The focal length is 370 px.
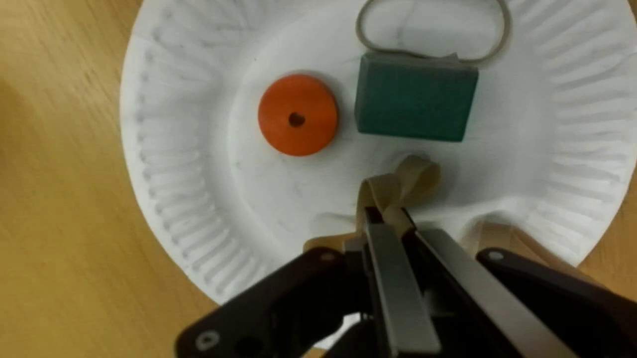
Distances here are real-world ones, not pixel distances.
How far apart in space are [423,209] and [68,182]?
198 millimetres

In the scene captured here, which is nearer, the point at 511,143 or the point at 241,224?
the point at 511,143

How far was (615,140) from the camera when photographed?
171mm

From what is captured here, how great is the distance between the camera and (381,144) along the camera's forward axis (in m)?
0.182

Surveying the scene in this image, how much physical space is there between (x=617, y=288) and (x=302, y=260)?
20.1cm

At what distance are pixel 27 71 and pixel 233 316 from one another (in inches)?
7.02

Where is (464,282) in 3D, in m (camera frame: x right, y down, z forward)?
(0.040, 0.028, 0.101)

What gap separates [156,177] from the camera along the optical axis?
184 mm

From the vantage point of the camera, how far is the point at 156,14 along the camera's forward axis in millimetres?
155

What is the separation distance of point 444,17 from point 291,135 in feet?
0.281

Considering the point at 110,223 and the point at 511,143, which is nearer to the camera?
the point at 511,143

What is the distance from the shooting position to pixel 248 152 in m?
0.184

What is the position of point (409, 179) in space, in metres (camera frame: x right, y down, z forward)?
(0.042, -0.001, 0.170)

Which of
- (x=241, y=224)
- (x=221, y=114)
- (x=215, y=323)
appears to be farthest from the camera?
(x=241, y=224)

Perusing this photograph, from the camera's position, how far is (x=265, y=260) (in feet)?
0.677

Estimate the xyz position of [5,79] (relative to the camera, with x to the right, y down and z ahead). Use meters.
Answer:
(-0.158, -0.051, 0.184)

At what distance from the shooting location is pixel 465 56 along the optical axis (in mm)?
164

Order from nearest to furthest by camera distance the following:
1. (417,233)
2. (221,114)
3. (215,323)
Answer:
(215,323), (417,233), (221,114)

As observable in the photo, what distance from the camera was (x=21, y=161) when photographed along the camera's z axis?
0.203 m

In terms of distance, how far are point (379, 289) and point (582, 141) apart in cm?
14.3

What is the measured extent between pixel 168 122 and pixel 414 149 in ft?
0.394

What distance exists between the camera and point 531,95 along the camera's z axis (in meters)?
0.168

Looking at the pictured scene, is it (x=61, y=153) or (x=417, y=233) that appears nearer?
(x=417, y=233)
